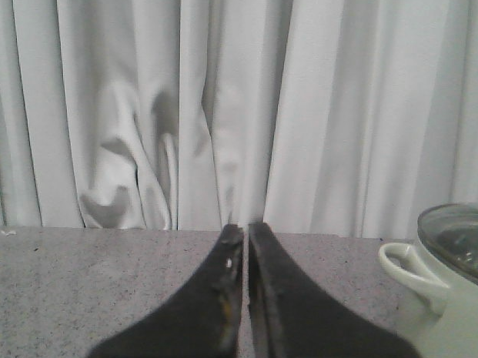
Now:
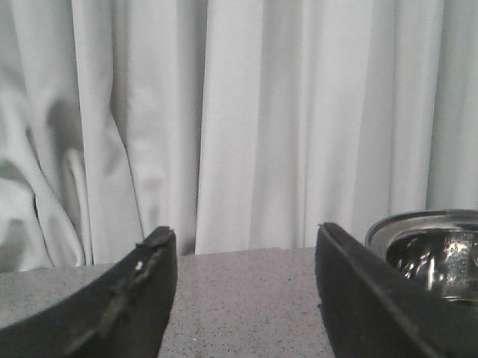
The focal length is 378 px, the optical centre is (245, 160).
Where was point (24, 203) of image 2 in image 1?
[128, 174]
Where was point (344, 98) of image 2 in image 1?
[411, 103]
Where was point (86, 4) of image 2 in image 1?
[192, 14]
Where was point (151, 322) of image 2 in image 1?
on the gripper
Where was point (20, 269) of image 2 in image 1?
[121, 227]
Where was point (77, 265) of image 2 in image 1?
[165, 228]
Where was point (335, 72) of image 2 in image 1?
[404, 78]
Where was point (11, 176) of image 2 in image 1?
[120, 151]
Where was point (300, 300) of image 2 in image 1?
[354, 279]
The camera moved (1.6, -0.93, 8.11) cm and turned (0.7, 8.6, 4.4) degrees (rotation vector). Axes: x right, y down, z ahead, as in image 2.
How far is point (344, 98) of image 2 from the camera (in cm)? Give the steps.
Match in image 1: (411, 103)
Lens distortion: small
Corrected for the turn = (411, 103) rotated by (-0.7, -8.6, -4.4) degrees = (343, 101)
Shift in y = 101 - 98 = 3 px, too small to triangulate
Depth ≈ 58.3 cm
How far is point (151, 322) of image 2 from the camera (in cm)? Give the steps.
Match in image 1: it moves with the camera, so can't triangulate
Depth ≈ 8.8 cm
